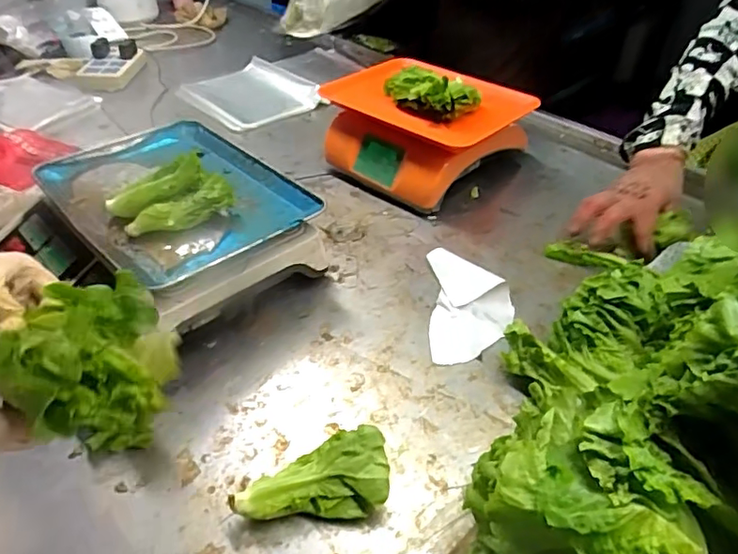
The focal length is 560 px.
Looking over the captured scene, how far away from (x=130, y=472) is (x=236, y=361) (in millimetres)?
154

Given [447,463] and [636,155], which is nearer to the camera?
[447,463]

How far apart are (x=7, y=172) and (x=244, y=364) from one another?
61.8 centimetres

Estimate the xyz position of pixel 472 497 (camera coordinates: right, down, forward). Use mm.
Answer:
(81, 172, 439)

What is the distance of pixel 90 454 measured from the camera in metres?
0.526

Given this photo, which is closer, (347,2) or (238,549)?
(238,549)

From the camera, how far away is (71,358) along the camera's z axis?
334 millimetres

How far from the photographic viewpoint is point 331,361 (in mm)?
625

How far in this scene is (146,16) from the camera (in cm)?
150.2

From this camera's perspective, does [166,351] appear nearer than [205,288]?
Yes

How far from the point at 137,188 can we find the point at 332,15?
735 millimetres

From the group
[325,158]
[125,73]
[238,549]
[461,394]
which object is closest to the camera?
[238,549]

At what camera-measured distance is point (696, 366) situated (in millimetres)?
361

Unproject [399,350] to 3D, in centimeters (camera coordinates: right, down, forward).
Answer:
(3.5, 8.3, 63.7)

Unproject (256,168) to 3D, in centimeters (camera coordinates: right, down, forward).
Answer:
(-14.9, -14.4, 74.6)

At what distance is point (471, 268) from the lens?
0.735 m

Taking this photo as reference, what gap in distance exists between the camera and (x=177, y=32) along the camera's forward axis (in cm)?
148.5

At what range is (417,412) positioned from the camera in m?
0.574

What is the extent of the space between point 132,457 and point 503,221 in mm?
589

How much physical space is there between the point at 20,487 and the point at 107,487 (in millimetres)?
78

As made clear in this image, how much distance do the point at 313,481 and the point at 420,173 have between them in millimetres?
484

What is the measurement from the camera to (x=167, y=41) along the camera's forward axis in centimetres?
144.4

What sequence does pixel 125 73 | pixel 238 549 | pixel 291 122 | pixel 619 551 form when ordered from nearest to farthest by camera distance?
pixel 619 551, pixel 238 549, pixel 291 122, pixel 125 73
